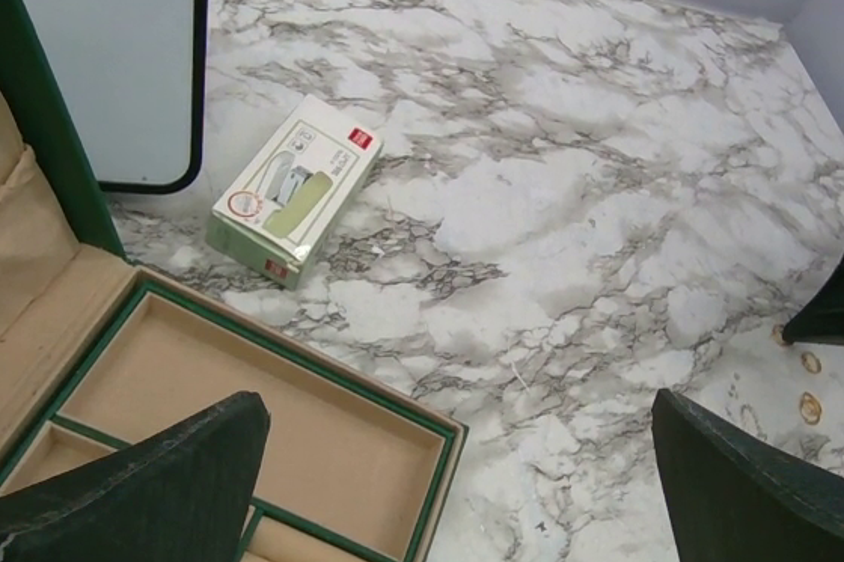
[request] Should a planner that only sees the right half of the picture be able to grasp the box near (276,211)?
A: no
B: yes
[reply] A: no
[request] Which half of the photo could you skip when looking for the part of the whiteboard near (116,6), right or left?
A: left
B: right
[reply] B: right
